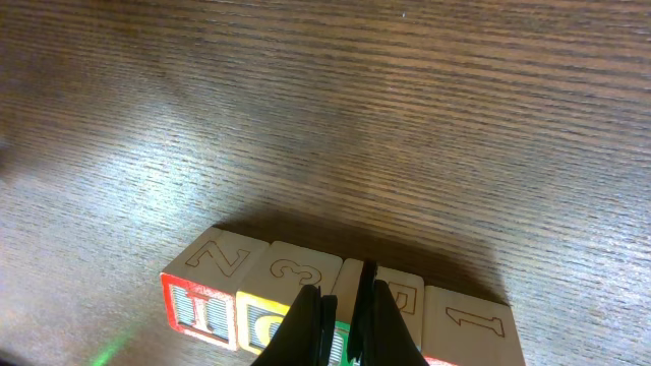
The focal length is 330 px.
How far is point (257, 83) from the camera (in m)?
0.108
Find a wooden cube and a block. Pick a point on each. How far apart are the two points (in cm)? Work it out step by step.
Wooden cube: at (471, 339), depth ≈ 10.1 cm
Block: at (201, 278), depth ≈ 11.6 cm
Gap across the image ≈ 9.0 cm
Depth gap = 11.6 - 10.1 = 1.5 cm
Straight-line distance = √(gap across the image² + depth gap²) = √(9.0² + 1.5²) = 9.1 cm
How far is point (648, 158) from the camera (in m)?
0.085
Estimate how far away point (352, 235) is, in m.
0.122
